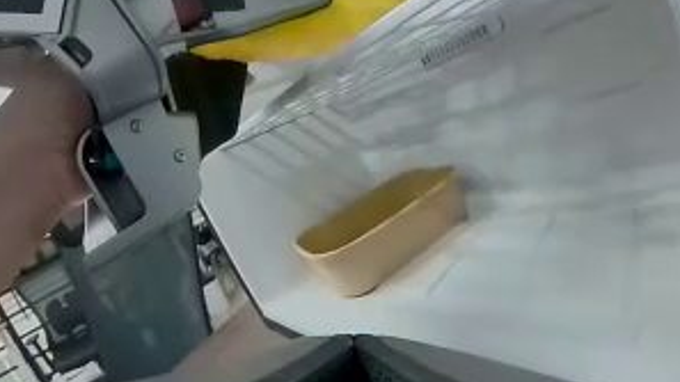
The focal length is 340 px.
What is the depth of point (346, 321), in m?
0.265
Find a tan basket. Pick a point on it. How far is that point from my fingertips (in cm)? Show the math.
Where the fingertips would meet: pixel (335, 317), depth ≈ 10.7 cm
Tan basket: pixel (358, 248), depth ≈ 27.4 cm
Ahead = object depth - fingertip depth = 27.4 - 10.7 = 16.7 cm
Right of the fingertips ≈ 0.8 cm
Down from the fingertips ≈ 2.3 cm
Total distance = sqrt(ahead^2 + right^2 + down^2) = sqrt(16.7^2 + 0.8^2 + 2.3^2) = 16.9 cm
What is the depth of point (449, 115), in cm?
34.1
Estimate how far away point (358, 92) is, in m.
0.417
